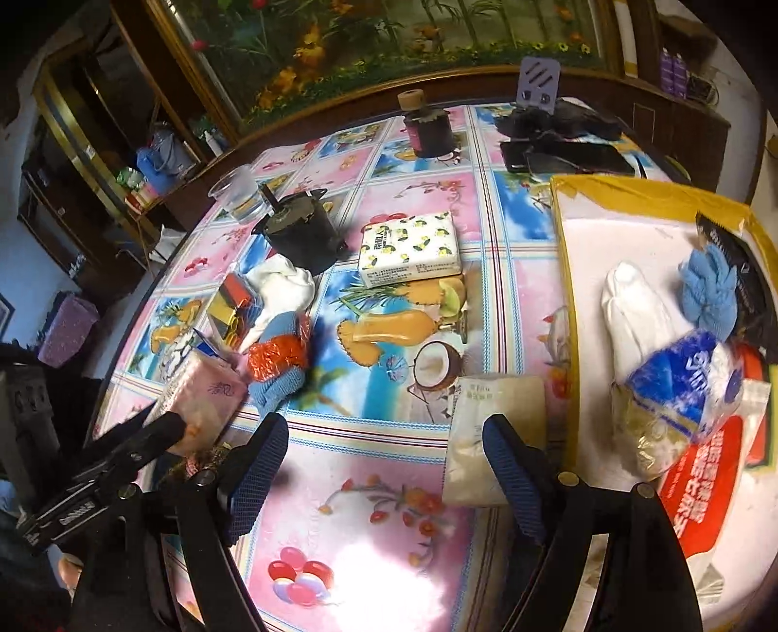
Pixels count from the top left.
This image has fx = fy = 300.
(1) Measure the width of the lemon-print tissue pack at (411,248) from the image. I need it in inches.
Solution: Around 2.9 inches.
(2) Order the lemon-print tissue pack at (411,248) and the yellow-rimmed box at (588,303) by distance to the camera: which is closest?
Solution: The yellow-rimmed box.
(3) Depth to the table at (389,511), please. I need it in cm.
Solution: Around 14.3 centimeters.
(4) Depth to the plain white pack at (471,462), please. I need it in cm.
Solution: Around 12.8 centimeters.
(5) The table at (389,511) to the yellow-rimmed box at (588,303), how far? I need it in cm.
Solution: Around 17.7 centimeters.
